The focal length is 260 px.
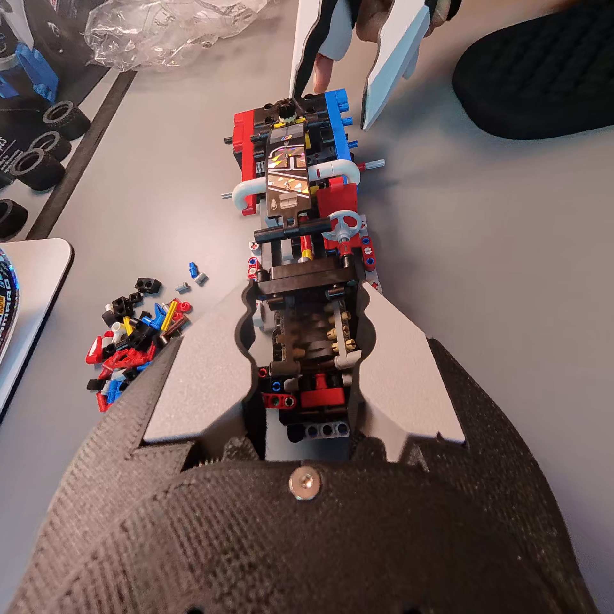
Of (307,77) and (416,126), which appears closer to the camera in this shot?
(307,77)

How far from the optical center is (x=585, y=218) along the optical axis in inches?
6.79

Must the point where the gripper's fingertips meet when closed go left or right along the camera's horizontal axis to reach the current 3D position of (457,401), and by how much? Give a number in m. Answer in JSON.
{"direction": "right", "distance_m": 0.041}

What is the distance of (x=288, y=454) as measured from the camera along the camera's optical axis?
152 mm

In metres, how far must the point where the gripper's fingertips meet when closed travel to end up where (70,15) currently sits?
0.500

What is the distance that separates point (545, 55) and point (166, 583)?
1.203 ft

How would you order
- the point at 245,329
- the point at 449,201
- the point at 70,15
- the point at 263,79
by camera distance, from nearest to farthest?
the point at 245,329, the point at 449,201, the point at 263,79, the point at 70,15

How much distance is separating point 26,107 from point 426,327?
508mm

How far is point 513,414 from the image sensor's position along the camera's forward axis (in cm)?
14.0

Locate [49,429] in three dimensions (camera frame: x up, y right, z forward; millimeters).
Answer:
(-87, -184, 184)

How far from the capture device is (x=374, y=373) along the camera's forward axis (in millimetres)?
79

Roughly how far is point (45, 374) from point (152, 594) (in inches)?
9.66

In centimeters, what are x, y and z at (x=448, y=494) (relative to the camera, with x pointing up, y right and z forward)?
(-3.6, 2.7, 4.9)

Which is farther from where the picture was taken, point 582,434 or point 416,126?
point 416,126

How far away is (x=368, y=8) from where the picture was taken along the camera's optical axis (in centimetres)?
20.0

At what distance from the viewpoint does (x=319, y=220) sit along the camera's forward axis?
0.130 meters

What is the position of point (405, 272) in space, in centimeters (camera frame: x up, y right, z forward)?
(2.4, 7.0, 18.2)

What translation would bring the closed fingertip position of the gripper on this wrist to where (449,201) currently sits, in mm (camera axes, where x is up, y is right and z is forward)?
(66, 109, 44)

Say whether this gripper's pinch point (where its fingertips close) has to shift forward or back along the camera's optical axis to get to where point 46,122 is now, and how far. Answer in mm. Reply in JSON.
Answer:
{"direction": "forward", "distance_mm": 158}

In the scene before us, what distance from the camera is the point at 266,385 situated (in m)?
0.142

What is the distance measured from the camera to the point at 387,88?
171 mm

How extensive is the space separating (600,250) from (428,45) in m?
0.268

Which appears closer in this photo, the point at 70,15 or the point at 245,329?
the point at 245,329

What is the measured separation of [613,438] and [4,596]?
343 millimetres

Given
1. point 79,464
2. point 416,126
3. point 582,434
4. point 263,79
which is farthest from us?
point 263,79

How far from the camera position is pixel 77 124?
31.9 centimetres

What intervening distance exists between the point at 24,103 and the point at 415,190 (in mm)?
462
